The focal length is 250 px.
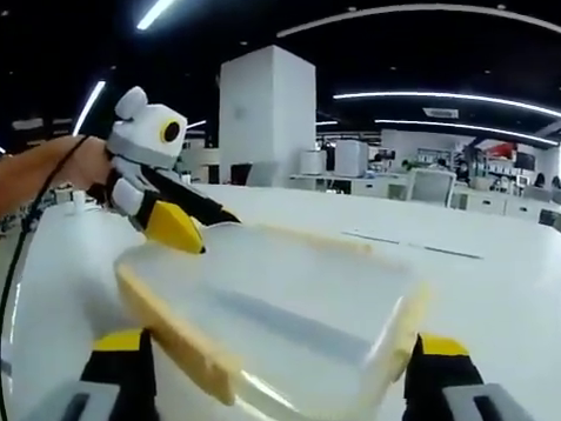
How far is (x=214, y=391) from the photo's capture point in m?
0.074

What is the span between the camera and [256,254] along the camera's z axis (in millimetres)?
171

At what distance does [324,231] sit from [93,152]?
0.458 metres

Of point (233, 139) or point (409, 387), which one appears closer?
point (409, 387)

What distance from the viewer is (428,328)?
0.187 m

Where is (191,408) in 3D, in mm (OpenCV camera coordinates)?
(-57, 124, 112)

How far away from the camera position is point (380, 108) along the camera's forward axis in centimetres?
513.9

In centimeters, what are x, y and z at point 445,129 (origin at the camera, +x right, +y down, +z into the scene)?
(386.6, -196.8, 472.7)

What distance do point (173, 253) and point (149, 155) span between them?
0.117 m

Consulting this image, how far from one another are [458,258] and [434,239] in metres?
0.110

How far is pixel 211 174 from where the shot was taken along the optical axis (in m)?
3.883

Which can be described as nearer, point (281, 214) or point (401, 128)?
point (281, 214)

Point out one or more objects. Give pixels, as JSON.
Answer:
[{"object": "storage box", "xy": [267, 411]}]

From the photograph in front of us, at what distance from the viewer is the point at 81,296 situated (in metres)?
0.223

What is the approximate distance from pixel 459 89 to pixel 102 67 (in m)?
5.922

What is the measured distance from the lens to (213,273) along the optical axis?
5.52 inches

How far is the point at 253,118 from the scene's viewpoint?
304.8cm

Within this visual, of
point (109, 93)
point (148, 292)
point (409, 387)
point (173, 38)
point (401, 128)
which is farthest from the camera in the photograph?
point (401, 128)
